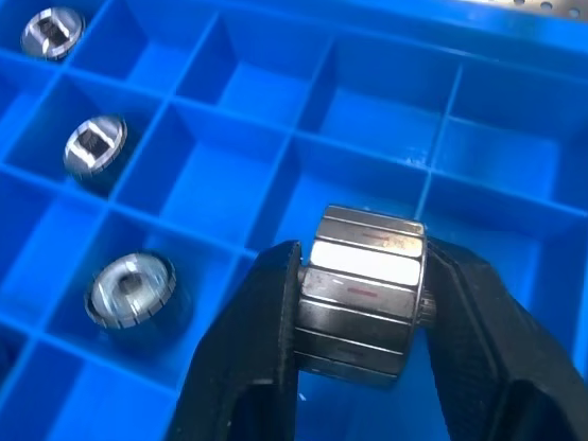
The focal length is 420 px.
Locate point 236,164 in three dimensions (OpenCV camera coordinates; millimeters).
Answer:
(-26, -25, 193)

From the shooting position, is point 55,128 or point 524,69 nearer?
point 524,69

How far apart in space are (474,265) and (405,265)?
0.013 metres

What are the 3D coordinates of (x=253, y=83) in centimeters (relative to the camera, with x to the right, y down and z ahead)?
(-2.0, -6.7, 20.5)

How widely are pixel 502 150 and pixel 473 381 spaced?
137 millimetres

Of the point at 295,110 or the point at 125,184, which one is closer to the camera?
the point at 125,184

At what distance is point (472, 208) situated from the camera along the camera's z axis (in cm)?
15.3

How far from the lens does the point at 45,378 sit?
0.504 feet

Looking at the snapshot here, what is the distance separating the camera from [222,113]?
0.551 ft

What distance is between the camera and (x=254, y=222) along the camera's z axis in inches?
6.05

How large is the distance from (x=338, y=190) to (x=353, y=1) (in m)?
0.073

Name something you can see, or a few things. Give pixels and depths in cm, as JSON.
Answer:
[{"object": "roller", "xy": [360, 293], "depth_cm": 7.9}]

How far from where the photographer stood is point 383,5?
15.0 cm

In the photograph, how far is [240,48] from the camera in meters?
0.199

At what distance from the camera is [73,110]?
7.68 inches

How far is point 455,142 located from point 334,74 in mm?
61

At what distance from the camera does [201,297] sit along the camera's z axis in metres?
0.171

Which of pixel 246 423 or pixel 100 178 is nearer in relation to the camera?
pixel 246 423
